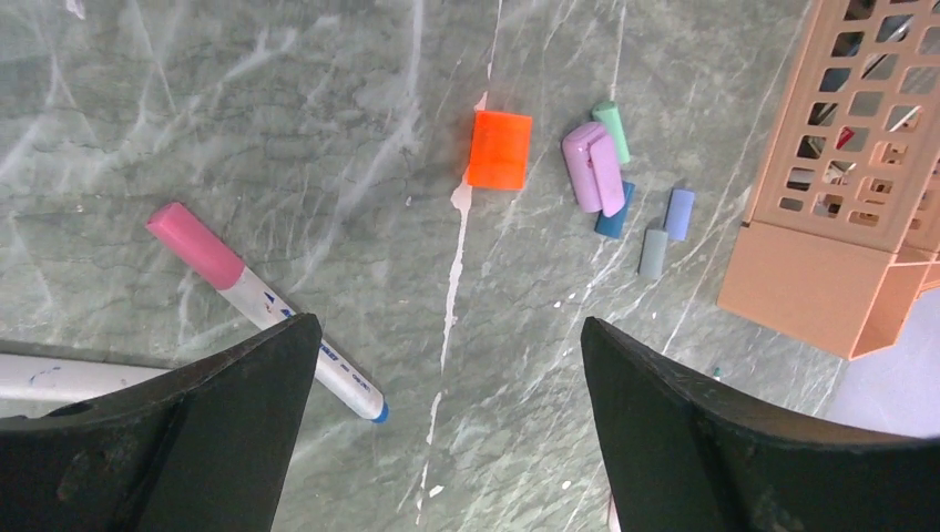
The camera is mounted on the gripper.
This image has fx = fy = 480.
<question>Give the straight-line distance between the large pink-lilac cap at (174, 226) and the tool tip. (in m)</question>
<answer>about 0.091 metres</answer>
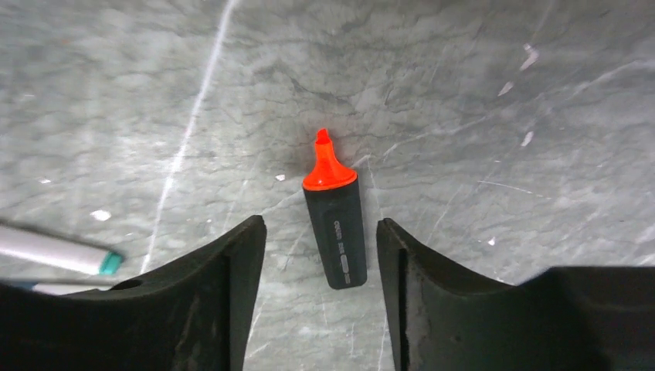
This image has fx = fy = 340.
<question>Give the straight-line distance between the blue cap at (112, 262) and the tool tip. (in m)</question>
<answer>about 0.126 metres</answer>
